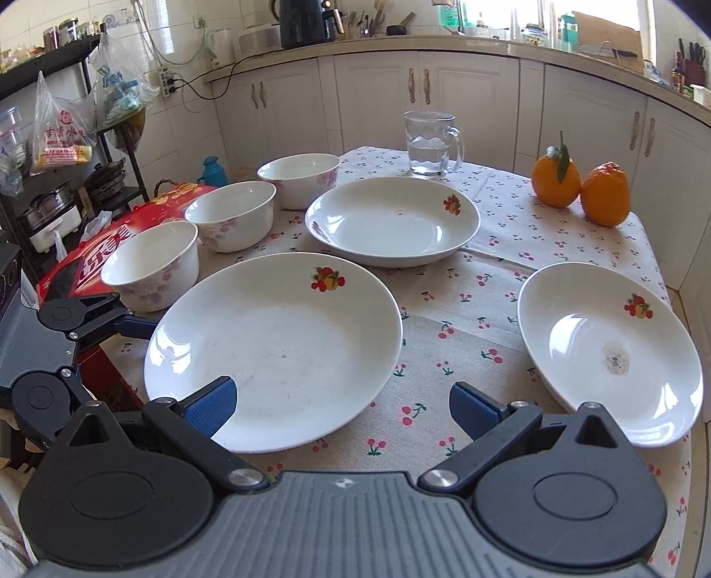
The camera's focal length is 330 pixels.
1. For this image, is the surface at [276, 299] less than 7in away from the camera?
no
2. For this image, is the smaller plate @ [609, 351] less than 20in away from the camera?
yes
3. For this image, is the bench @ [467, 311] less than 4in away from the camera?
no
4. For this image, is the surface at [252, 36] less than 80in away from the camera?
yes
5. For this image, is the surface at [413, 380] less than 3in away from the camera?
no
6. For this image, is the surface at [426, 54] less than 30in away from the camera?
no
